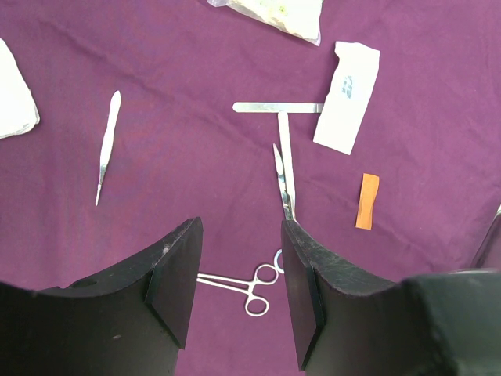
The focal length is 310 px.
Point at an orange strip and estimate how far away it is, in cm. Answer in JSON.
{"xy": [371, 180], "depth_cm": 33.5}
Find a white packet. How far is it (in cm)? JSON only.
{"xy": [296, 17], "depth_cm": 27.4}
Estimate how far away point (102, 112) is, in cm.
26.2
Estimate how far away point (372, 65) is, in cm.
31.5
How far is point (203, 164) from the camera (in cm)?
28.9
